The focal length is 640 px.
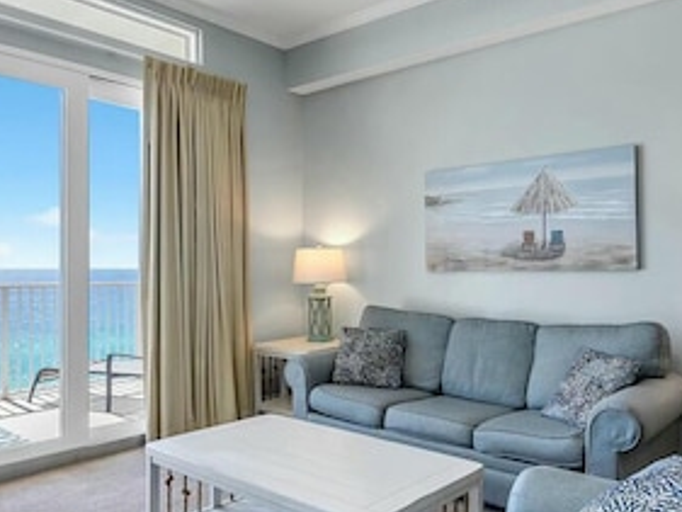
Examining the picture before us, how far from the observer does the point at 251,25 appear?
4.67 metres

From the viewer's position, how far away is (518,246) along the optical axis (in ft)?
12.5

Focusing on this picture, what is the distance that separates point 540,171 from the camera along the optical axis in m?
3.75

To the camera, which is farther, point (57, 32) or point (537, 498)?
point (57, 32)

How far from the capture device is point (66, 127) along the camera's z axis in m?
3.80

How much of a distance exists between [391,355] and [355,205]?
1.32m

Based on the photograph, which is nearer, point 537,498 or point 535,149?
point 537,498

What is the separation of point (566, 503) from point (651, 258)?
214 centimetres

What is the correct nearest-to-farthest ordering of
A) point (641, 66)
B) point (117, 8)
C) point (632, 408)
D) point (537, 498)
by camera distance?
point (537, 498) → point (632, 408) → point (641, 66) → point (117, 8)

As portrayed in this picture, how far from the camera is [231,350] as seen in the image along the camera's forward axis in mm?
4309

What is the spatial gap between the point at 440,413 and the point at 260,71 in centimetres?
288

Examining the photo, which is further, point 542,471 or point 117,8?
point 117,8

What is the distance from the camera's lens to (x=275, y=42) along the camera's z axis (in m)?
4.88

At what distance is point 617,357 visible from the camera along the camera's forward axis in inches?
119

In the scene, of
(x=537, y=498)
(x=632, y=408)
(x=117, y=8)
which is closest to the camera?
(x=537, y=498)

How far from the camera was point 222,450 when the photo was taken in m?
2.41

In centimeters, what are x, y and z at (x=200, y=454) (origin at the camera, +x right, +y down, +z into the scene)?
(-53, 76, 235)

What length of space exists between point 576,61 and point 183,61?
2372 millimetres

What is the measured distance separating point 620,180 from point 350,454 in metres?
2.14

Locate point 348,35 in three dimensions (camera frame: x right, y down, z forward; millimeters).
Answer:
(54, -1450, 4533)

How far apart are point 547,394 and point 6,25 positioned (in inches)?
136

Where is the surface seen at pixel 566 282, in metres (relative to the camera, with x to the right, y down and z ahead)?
(1.29, 0.17, 3.65)

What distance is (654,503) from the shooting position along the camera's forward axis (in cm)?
125
